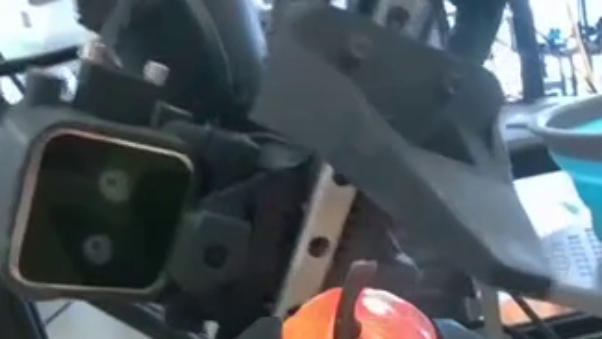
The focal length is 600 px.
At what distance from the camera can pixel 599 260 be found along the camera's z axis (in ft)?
1.107

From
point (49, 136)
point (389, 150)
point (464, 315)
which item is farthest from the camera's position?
point (464, 315)

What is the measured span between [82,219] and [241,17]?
0.300ft

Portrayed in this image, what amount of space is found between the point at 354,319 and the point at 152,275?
0.090 meters

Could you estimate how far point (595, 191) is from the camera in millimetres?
307

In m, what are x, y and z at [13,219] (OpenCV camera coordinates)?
(-0.070, 0.012, 0.148)

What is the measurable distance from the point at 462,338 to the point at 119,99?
11.1 cm

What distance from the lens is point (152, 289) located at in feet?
0.539

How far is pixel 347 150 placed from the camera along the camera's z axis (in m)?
0.121

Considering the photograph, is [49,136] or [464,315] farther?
[464,315]

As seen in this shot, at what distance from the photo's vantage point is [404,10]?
0.501 ft

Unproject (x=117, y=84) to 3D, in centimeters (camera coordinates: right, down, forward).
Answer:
(-4.8, -2.2, 16.1)

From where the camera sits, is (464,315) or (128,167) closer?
(128,167)

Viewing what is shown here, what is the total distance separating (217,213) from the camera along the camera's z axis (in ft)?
0.529

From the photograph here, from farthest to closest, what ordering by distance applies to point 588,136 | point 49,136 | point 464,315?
point 464,315 → point 588,136 → point 49,136

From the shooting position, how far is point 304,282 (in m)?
0.160

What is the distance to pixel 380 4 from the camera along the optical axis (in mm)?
151

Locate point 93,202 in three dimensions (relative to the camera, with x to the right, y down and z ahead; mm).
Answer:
(-53, 9, 155)

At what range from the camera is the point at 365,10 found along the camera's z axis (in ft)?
0.499

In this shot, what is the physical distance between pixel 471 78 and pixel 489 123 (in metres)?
0.012
